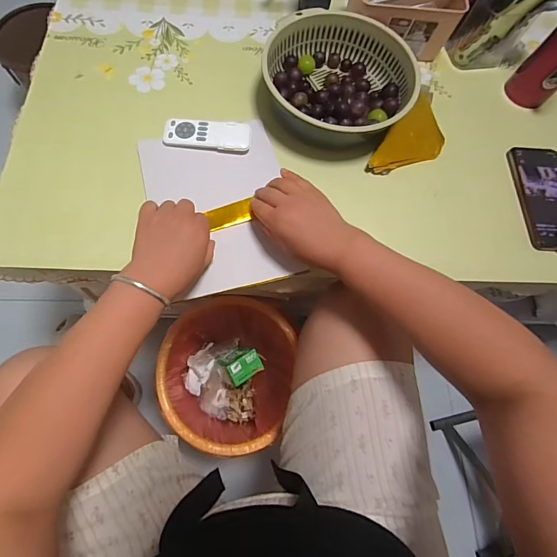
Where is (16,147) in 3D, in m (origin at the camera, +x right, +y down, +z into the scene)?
(-0.375, -0.188, 0.497)

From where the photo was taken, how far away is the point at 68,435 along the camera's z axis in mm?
315

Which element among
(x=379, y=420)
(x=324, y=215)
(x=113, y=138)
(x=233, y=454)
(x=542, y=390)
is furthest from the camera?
(x=233, y=454)

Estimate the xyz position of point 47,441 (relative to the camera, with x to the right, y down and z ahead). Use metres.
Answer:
(-0.181, 0.125, 0.304)

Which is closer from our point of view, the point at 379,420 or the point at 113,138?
the point at 379,420

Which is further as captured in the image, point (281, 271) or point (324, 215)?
point (281, 271)

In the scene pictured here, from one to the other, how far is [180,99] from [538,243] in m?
0.564

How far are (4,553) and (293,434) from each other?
0.350 m

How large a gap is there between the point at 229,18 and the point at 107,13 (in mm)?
214

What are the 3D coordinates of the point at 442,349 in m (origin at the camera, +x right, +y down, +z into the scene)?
(0.149, 0.062, 0.373)

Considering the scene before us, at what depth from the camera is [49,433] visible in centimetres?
30.7

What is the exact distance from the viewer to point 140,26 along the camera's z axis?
23.27 inches

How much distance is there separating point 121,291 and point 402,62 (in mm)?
513

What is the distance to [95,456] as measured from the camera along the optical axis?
0.433m

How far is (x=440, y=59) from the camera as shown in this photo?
0.646m

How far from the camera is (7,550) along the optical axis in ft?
0.852

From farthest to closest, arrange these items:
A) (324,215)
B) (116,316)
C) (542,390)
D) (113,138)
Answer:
(113,138), (324,215), (116,316), (542,390)

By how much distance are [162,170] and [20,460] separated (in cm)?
35.9

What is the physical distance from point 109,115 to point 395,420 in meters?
0.575

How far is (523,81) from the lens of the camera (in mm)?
614

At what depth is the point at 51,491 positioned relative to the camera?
29.7 cm

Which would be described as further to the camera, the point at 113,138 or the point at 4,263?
the point at 113,138

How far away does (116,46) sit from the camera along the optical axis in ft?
1.873
